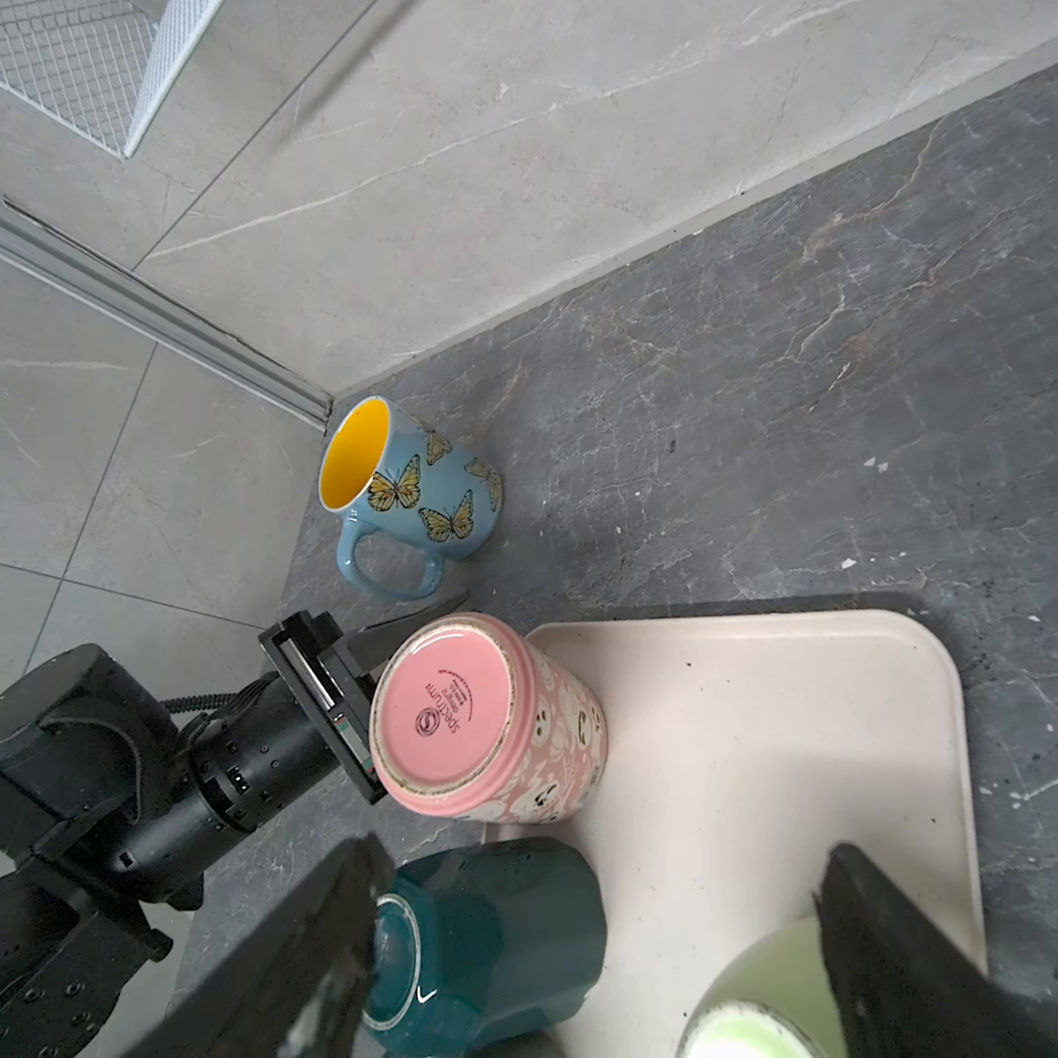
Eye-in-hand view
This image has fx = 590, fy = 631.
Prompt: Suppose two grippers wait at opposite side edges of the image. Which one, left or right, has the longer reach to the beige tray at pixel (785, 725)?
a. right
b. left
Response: b

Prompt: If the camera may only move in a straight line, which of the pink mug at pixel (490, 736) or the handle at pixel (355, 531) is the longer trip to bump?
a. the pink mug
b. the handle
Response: b

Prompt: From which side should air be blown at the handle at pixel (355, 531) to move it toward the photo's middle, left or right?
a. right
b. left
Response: b

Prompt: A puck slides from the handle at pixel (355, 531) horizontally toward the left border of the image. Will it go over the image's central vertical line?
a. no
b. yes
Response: a

